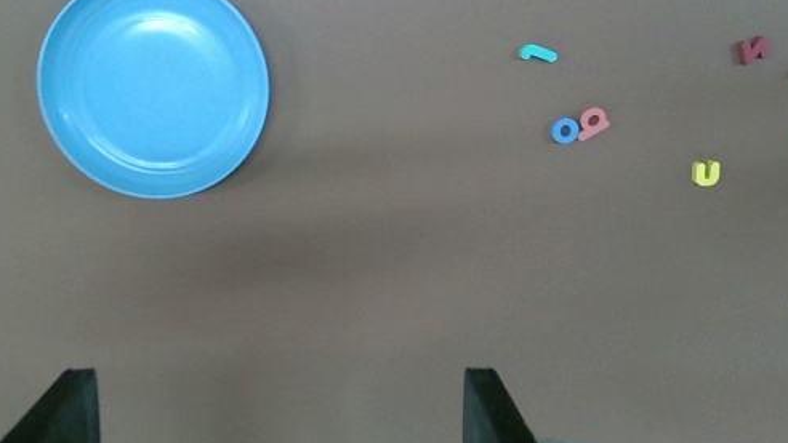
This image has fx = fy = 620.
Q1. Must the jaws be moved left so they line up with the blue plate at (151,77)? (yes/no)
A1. yes

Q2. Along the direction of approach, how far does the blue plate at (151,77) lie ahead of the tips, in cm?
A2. 39.5 centimeters

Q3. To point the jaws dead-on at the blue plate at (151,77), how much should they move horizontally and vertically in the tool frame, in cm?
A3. 14.2 centimeters left, 9.0 centimeters up

